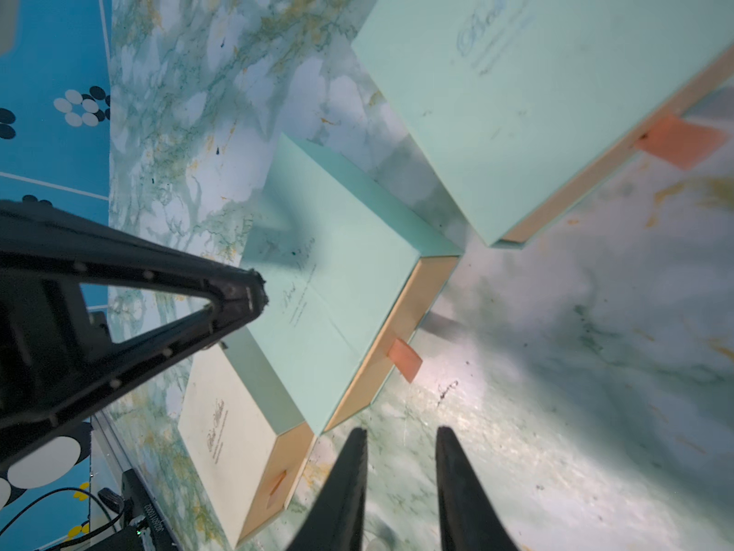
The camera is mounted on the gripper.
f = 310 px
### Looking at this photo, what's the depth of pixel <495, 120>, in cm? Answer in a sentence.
From the viewpoint of this photo, pixel <495, 120> is 8.1 centimetres away.

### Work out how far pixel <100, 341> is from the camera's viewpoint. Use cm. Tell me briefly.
In camera coordinates, pixel <100, 341> has a depth of 12.2 centimetres.

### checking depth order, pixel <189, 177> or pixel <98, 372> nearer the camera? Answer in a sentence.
Of pixel <189, 177> and pixel <98, 372>, the shallower in depth is pixel <98, 372>.

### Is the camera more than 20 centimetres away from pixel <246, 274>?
No.

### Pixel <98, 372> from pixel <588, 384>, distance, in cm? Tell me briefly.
As the crow flies, pixel <98, 372> to pixel <588, 384> is 16.2 centimetres.

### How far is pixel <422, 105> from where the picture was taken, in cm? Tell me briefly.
The camera depth at pixel <422, 105> is 9.6 centimetres.

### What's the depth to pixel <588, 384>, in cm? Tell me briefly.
The range from the camera to pixel <588, 384> is 9.8 centimetres.

